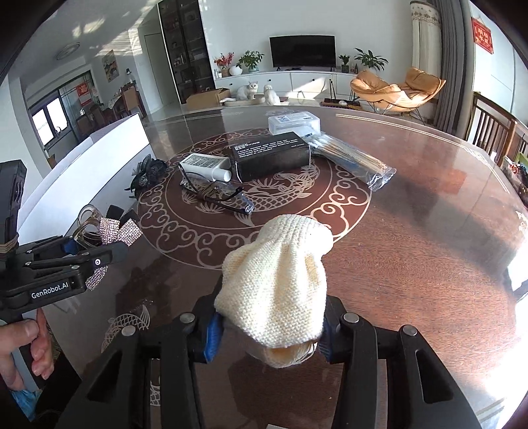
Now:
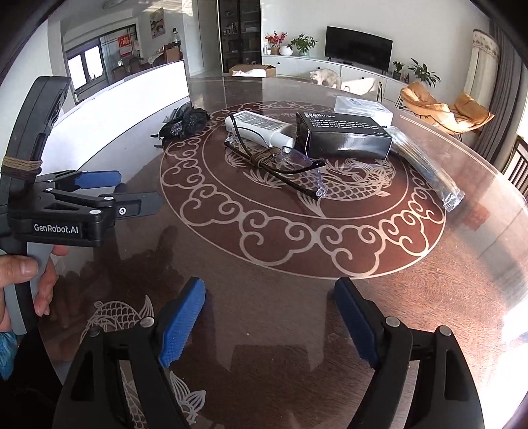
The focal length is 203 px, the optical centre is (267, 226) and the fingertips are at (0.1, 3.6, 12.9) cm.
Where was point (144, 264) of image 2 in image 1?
[138, 284]
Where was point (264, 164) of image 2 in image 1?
[208, 197]
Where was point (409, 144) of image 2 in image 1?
[331, 143]
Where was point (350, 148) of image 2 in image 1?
[274, 165]
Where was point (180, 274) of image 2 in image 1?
[164, 286]
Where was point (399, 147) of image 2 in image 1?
[321, 150]
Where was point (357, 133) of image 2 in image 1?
[277, 152]
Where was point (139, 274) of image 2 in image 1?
[136, 292]
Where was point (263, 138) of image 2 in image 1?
[205, 177]
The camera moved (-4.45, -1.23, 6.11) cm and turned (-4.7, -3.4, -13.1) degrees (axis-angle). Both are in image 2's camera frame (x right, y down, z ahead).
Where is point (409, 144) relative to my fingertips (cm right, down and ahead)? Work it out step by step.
Match in image 1: (331, 143)
Lens distortion: too large to triangulate
Depth: about 20.4 cm
Right of the camera: about 18.8 cm
Down from the camera: about -10.9 cm
Offset = (right, down, depth) - fingertips = (18.8, -10.9, 20.4) - (0.1, 3.6, 12.9) = (18.7, -14.5, 7.5) cm
Would the fingertips close on that exact spot? no
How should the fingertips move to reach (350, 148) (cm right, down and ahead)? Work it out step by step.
Match in image 1: (274, 165)
Lens distortion: too large to triangulate
Depth: about 19.4 cm
Right of the camera: about 9.0 cm
Down from the camera: about -8.4 cm
Offset = (right, down, depth) - fingertips = (9.0, -8.4, 19.4) - (0.1, 3.6, 12.9) = (8.9, -12.0, 6.5) cm
Would the fingertips close on that exact spot? no
